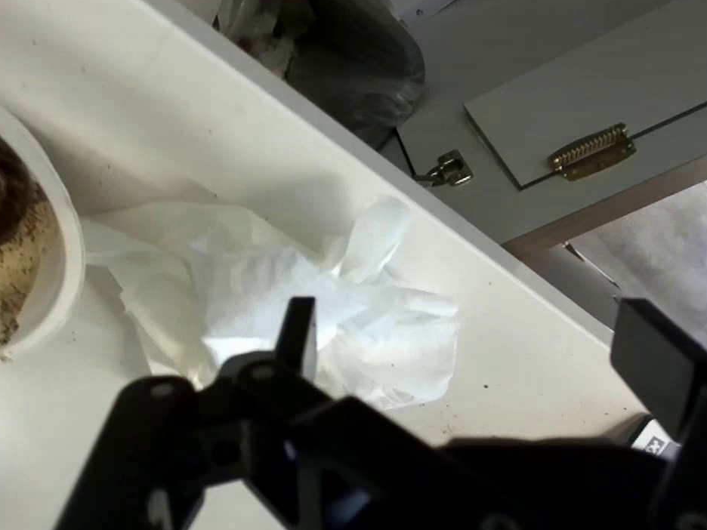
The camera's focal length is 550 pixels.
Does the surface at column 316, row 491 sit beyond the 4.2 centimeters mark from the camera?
yes

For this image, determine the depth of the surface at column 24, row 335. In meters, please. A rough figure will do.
0.27 meters, roughly.

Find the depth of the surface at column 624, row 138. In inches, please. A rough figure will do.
That's 16 inches.

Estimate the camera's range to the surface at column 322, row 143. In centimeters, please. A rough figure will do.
Looks like 29 centimeters.

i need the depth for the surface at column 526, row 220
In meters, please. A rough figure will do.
0.39 meters, roughly.

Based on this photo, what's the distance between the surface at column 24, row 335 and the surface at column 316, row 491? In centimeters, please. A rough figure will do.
23 centimeters

